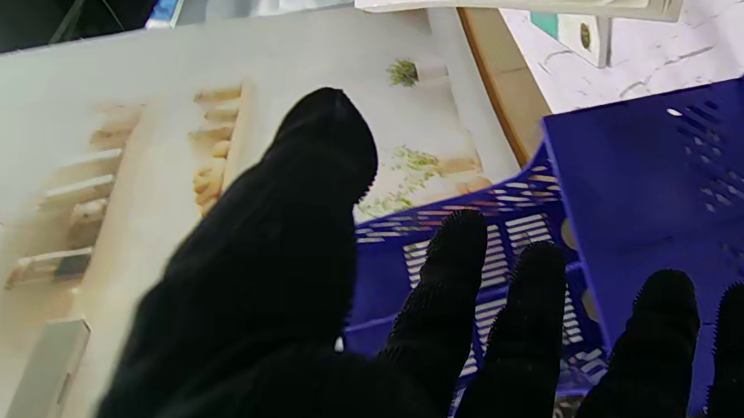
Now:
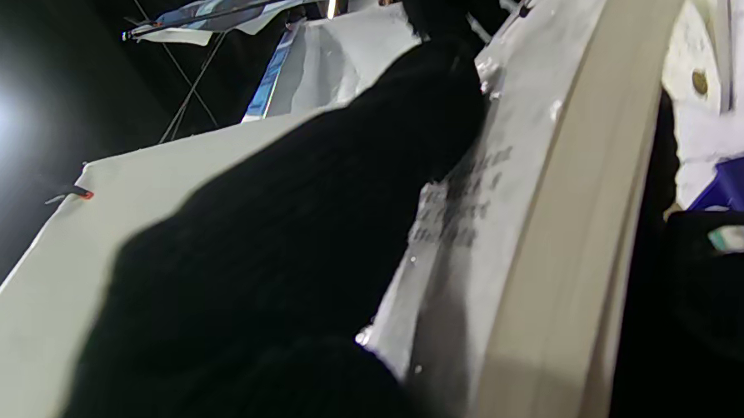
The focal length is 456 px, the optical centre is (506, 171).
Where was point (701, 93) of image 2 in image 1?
[586, 47]
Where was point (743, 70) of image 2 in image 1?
[619, 30]
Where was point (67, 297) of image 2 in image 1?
out of view
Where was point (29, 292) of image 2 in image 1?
out of view
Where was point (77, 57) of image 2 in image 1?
out of view
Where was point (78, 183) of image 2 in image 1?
out of view
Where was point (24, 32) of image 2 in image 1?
out of view
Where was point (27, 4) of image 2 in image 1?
out of view
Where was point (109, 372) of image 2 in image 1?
on the gripper
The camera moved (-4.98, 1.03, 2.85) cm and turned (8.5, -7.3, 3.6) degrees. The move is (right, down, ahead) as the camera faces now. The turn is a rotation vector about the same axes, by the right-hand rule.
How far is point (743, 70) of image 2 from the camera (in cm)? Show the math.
In image 1: (619, 30)
Lens distortion: small
With the camera's turn undone = (619, 30) rotated by (-8.5, 7.3, -3.6) degrees = (671, 89)
Disparity in x = 671 − 743 = -72 px
Pixels from centre = 671 − 506 = 165 px
Depth = (focal length × move right − pixels from centre × move ahead) / disparity = (456 × (-4.98) − 165 × 2.85) / (-72) = (-2270.88 − 470.25) / (-72) = -2741.13 / (-72) = 38.1 cm
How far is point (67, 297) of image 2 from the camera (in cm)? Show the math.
In image 1: out of view, so can't triangulate
Depth by eye ≈ 80.4 cm
